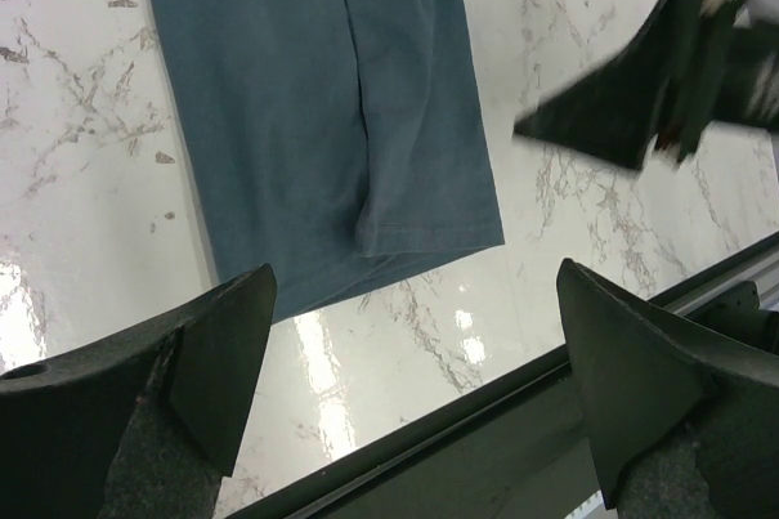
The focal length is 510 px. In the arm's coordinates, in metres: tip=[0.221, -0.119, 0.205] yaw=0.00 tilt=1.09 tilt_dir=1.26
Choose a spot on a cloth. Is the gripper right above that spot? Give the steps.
Cloth: at (310, 17)
Going straight down, the gripper lands at: (259, 276)
Gap right in the image ≈ 0.027 m
Gap up in the image ≈ 0.177 m
Image right, in the arm's axes = (cos(yaw), sin(yaw)) = (cos(0.00), sin(0.00)) = (1.000, 0.000)
Image up, in the arm's axes = (-sin(yaw), cos(yaw)) = (0.000, 1.000)
Move = gap right * image right + gap up * image up = 0.027 * (1.000, 0.000) + 0.177 * (0.000, 1.000) = (0.027, 0.177) m
Goal = tip + move = (0.221, -0.119) + (0.027, 0.177) = (0.248, 0.058) m
Length of the move = sqrt(0.027^2 + 0.177^2) = 0.179 m
Lined up (within 0.02 m)? 0.179 >= 0.02, so no
